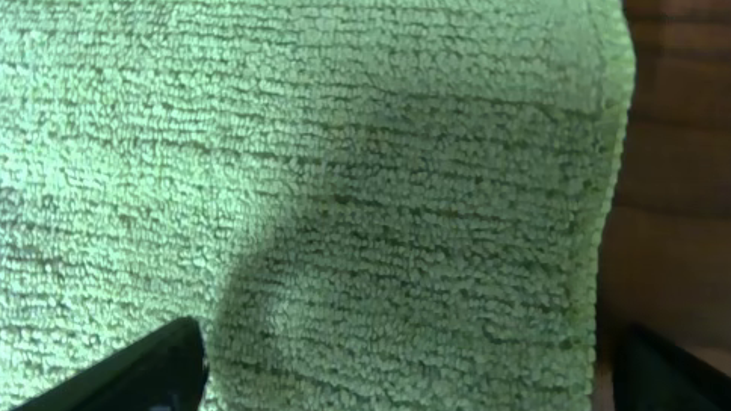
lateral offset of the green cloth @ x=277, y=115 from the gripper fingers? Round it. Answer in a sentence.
Taken left-right from the claw, the green cloth is located 0.03m to the left.
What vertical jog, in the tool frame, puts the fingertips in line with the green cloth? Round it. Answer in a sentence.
Aligning the fingers with the green cloth, as seen in the wrist camera, takes a vertical move of 0.04m up.
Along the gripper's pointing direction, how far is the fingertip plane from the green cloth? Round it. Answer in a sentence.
Depth-wise, along the approach, the green cloth lies in front of the fingers by 0.03m.
